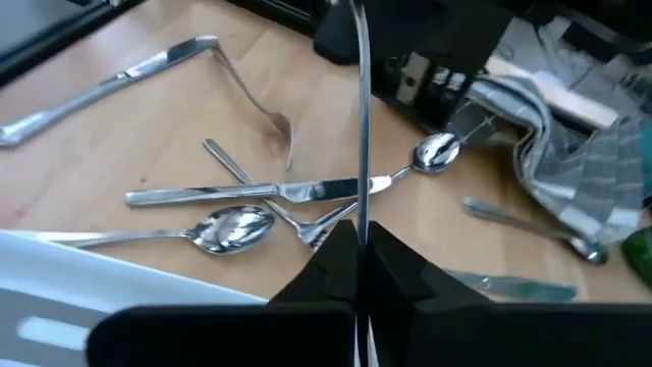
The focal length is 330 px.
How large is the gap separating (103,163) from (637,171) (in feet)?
1.753

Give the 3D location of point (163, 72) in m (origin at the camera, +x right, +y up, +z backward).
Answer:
(-0.164, 0.113, -0.336)

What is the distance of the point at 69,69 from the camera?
0.303 metres

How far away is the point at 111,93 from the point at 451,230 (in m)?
0.349

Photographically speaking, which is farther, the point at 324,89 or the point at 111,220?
the point at 324,89

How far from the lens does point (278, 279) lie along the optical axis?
0.250m

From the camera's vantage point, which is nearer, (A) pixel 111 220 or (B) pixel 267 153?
(A) pixel 111 220

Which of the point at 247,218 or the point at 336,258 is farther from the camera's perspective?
the point at 247,218

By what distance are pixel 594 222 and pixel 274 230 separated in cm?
34.0

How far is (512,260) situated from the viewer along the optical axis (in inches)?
13.04

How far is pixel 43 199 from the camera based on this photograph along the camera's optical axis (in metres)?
0.232

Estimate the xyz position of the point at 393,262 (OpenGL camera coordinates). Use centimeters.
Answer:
(1.6, -1.8, -7.5)

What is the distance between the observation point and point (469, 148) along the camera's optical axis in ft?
1.367

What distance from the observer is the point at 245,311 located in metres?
0.034

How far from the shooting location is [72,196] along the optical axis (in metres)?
0.239

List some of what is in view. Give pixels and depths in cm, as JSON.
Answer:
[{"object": "grey striped towel", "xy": [571, 143], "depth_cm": 46.0}]

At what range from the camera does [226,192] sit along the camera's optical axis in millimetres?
276

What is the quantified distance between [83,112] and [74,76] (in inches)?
1.84
